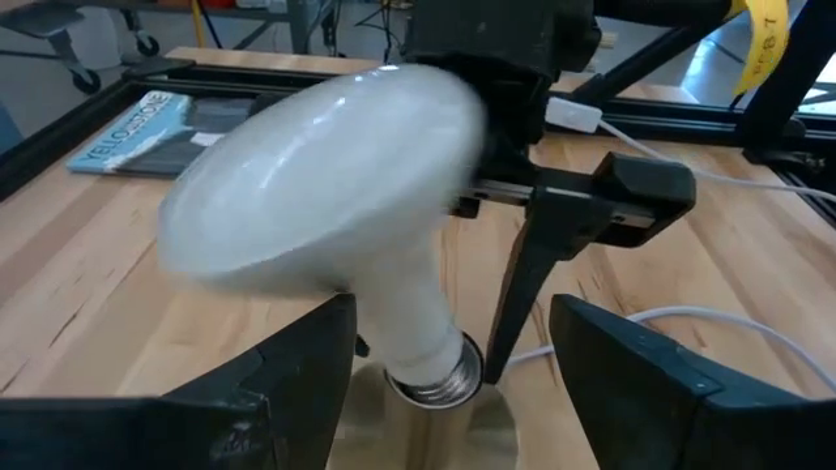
the bulb seen at <349, 208> separation from fingertips:
4.1 cm
